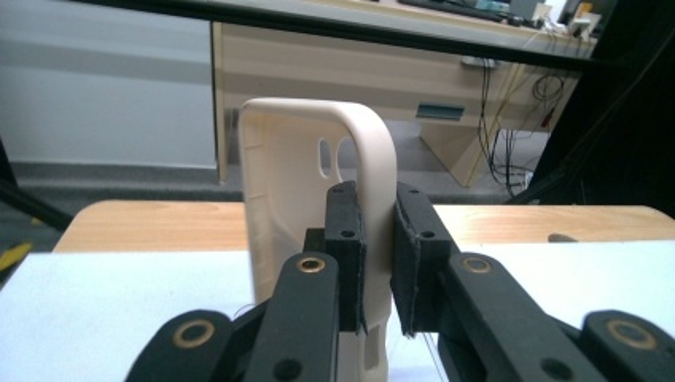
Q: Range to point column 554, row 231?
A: about 44.8 centimeters
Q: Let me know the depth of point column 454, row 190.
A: about 171.2 centimeters
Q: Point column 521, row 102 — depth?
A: about 150.9 centimeters
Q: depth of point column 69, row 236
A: about 31.5 centimeters
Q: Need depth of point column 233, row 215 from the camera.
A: about 37.4 centimeters
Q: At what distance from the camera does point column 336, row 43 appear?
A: about 122.8 centimeters
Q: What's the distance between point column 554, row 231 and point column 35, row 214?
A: about 134.0 centimeters
